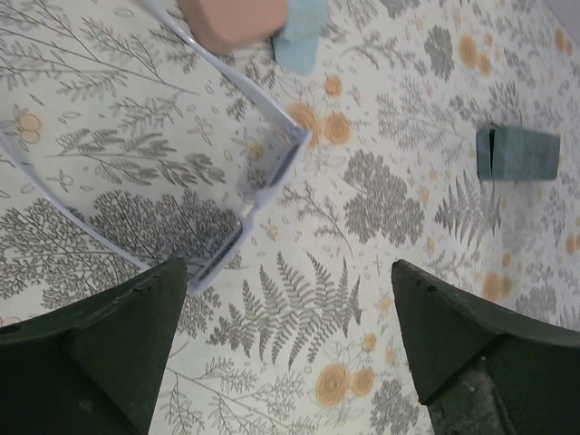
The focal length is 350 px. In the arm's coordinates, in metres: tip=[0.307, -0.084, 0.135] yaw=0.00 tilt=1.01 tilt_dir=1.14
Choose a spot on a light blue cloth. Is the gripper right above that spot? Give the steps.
Light blue cloth: at (296, 40)
Spot straight below the gripper: (191, 249)
Offset right in the image ~ 0.083 m
Offset up in the image ~ 0.173 m
Image right, in the arm's axes = (cos(yaw), sin(yaw)) = (cos(0.00), sin(0.00)) = (1.000, 0.000)
Image up, in the arm's axes = (-sin(yaw), cos(yaw)) = (0.000, 1.000)
Move = offset right * image right + offset up * image up = 0.083 * (1.000, 0.000) + 0.173 * (0.000, 1.000) = (0.083, 0.173) m
Target = tip + move = (0.307, -0.084) + (0.083, 0.173) = (0.390, 0.089) m
Length of the move = sqrt(0.083**2 + 0.173**2) = 0.192 m
Lined up (within 0.02 m)? 0.192 >= 0.02, so no
